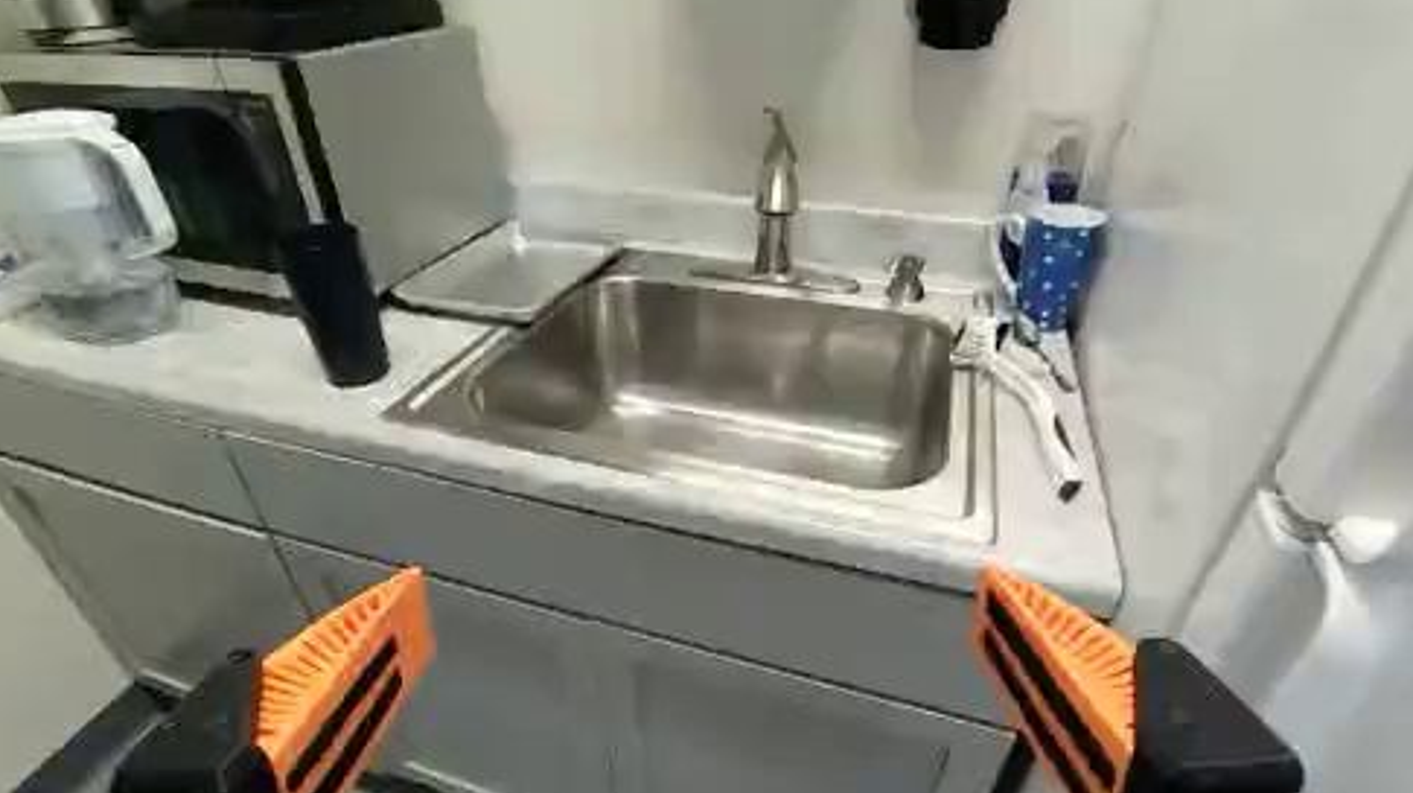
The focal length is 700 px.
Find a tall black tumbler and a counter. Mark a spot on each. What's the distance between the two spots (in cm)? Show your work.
Tall black tumbler: pixel (345, 310), depth ≈ 77.1 cm
Counter: pixel (217, 362), depth ≈ 87.1 cm
Offset in the image plane ≈ 21.9 cm
Depth offset = 87.1 − 77.1 = 10.0 cm
Straight-line distance = √(offset in the image plane² + depth offset²) = √(21.9² + 10.0²) = 24.1 cm
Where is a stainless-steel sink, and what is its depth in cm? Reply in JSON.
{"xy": [700, 386], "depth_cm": 112.8}
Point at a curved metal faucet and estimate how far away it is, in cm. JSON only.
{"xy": [779, 199], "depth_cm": 97.6}
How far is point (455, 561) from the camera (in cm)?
81.3
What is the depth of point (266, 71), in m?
0.763
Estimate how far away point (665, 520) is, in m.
0.662
